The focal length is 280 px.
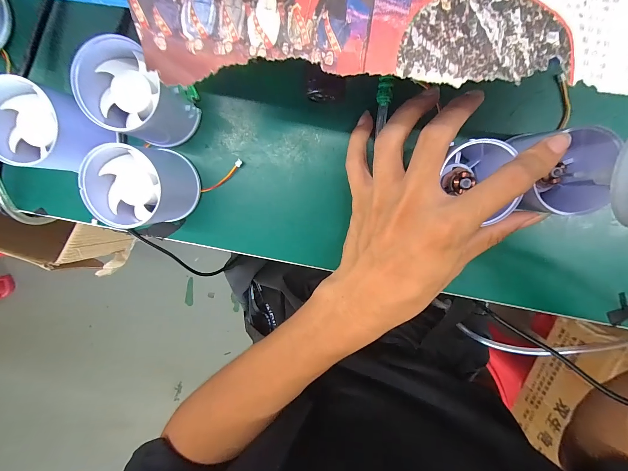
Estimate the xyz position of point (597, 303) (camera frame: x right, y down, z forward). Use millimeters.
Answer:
(233, 56, 235)

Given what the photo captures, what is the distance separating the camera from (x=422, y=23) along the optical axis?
0.361 ft

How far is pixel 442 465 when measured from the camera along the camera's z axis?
0.219 meters

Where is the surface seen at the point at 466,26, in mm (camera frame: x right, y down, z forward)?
(60, -82, 110)

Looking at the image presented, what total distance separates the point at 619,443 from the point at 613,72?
26.1cm

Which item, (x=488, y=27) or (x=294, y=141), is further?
(x=294, y=141)

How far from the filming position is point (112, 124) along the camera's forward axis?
0.179m

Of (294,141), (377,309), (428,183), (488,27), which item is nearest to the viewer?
(488,27)

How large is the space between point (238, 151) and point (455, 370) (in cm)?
35.0

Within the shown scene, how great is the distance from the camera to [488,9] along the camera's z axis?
111 mm

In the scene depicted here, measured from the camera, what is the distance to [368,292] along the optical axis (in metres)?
0.189

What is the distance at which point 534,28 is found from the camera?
11.0cm

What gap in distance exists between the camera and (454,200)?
0.510ft

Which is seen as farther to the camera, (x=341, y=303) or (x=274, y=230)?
(x=274, y=230)

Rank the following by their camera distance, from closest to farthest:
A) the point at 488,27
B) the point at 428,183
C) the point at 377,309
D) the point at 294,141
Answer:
1. the point at 488,27
2. the point at 428,183
3. the point at 377,309
4. the point at 294,141

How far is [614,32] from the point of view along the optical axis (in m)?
0.112

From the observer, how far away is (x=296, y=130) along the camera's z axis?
0.697 feet

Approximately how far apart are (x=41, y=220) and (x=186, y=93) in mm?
197

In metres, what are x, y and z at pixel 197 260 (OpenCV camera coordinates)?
(-0.409, 0.087, 0.990)

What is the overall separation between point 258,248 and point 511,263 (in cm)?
20.7

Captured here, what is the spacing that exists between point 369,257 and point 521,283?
144 millimetres

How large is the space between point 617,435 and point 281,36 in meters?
0.342
